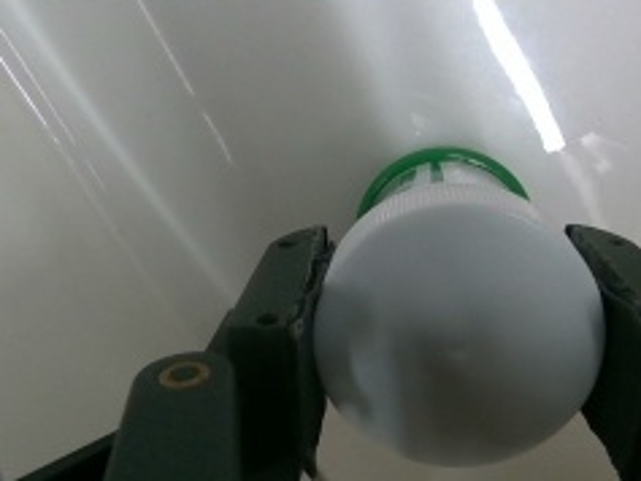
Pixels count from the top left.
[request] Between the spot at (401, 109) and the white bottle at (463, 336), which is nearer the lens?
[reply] The white bottle at (463, 336)
